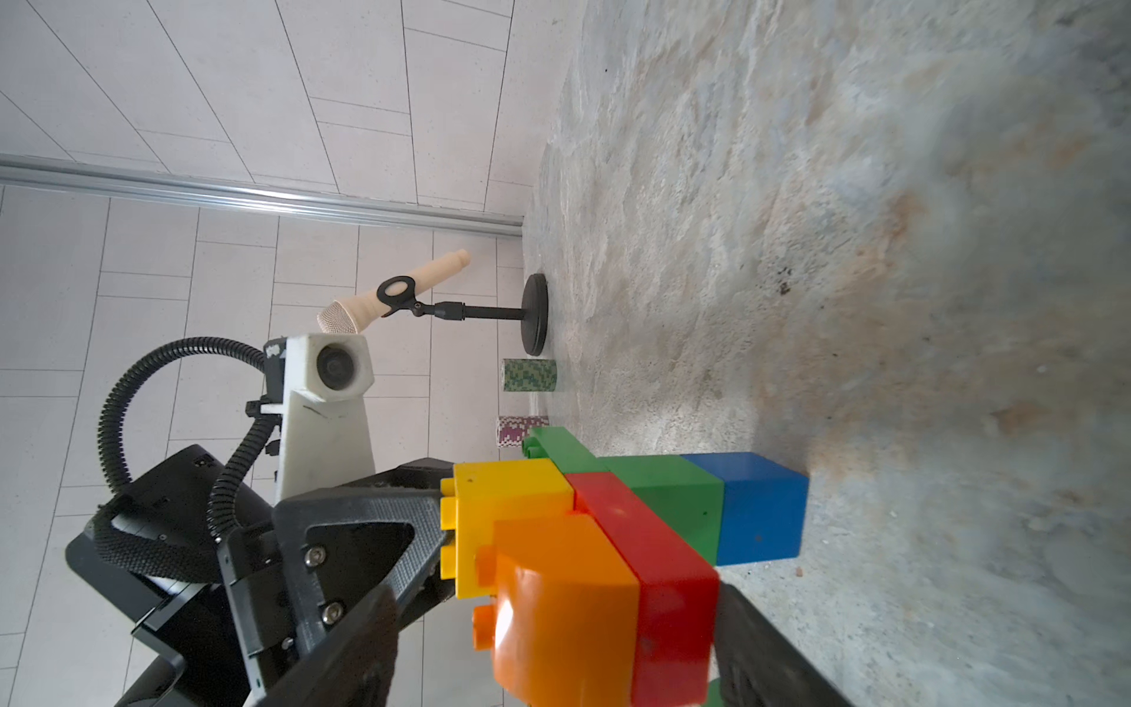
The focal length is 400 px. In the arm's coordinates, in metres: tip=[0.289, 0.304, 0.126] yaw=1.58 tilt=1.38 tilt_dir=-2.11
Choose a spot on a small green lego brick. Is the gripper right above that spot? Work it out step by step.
Small green lego brick: at (551, 443)
Going straight down, the gripper lands at: (928, 564)
Offset right in the picture: about -0.080 m
Offset up in the picture: about 0.028 m
Picture right, in the arm's axes = (cos(yaw), sin(yaw)) = (cos(1.58), sin(1.58)) = (-0.009, 1.000)
Picture up, in the arm's axes = (-sin(yaw), cos(yaw)) = (-1.000, -0.009)
Move = offset right * picture right + offset up * picture up = -0.080 * (-0.009, 1.000) + 0.028 * (-1.000, -0.009) = (-0.027, -0.080) m
Goal = tip + move = (0.289, 0.304) + (-0.027, -0.080) = (0.262, 0.224) m
Distance to move = sqrt((-0.027)^2 + (-0.080)^2) = 0.084 m
Lined up (within 0.02 m)? 0.084 >= 0.02, so no
